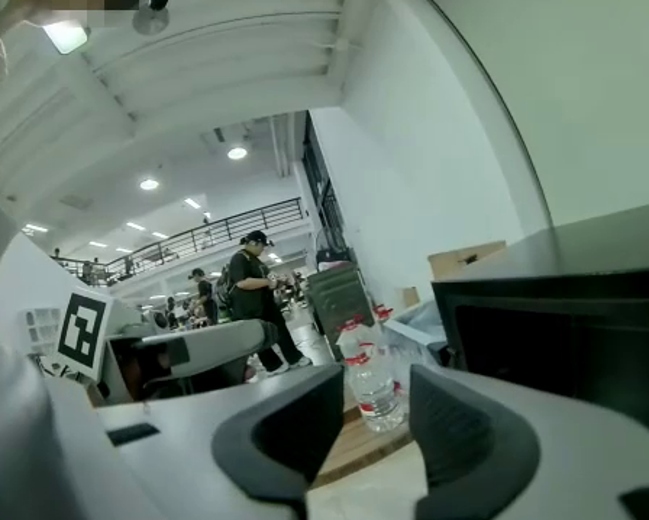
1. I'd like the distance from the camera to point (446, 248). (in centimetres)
I'd say 108.8 centimetres.
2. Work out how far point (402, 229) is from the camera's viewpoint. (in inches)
About 60.2 inches from the camera.
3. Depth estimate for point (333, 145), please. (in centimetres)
245.3 centimetres, roughly.
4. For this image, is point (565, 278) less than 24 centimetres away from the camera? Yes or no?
Yes.
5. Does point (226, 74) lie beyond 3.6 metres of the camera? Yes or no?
No.
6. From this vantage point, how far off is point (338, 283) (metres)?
Depth: 1.919 metres.
